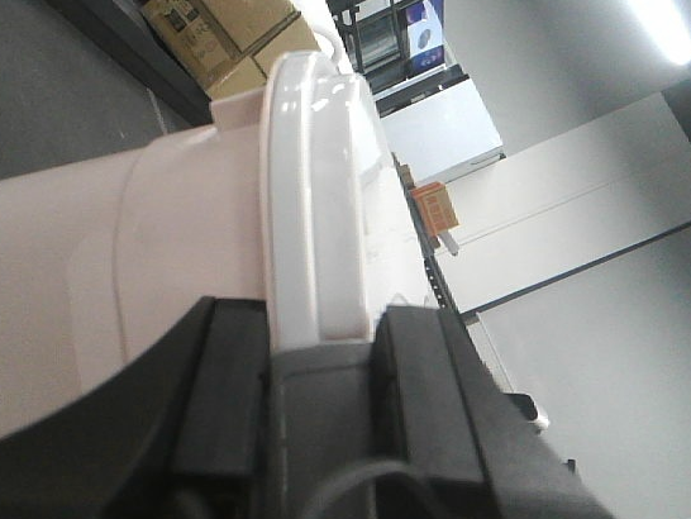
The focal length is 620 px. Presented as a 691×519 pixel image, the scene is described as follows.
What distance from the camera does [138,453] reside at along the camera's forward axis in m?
0.070

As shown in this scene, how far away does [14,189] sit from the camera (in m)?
0.175

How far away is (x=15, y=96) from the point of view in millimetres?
719

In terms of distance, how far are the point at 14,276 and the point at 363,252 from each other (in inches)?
3.99

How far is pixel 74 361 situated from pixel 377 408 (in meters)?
0.092

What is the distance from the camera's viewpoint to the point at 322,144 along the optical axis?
121 mm

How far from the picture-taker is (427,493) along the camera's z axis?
0.247 feet

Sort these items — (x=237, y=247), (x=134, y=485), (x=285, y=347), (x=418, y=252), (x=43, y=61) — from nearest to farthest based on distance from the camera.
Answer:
(x=134, y=485), (x=285, y=347), (x=237, y=247), (x=418, y=252), (x=43, y=61)

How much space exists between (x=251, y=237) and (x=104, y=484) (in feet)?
0.248

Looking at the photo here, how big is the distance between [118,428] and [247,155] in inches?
3.26

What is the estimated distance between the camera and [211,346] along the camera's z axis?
0.094 metres

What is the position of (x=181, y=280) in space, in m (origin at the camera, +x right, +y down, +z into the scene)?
(-0.037, 0.005, 0.140)

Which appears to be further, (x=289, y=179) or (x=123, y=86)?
(x=123, y=86)

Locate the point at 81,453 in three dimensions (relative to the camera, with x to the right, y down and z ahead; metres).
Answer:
(-0.029, 0.022, 0.070)

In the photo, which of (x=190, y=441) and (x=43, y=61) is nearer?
(x=190, y=441)

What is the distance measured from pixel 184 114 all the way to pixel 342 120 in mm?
1282

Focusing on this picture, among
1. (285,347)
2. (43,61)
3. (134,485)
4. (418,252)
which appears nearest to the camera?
(134,485)

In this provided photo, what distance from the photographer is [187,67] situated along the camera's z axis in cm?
122.1

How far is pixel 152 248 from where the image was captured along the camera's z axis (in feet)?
0.472

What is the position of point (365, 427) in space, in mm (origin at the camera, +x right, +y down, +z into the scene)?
(3, 24, 92)

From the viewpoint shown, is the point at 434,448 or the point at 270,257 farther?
the point at 270,257

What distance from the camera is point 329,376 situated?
97 mm

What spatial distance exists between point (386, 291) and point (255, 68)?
1.194 metres
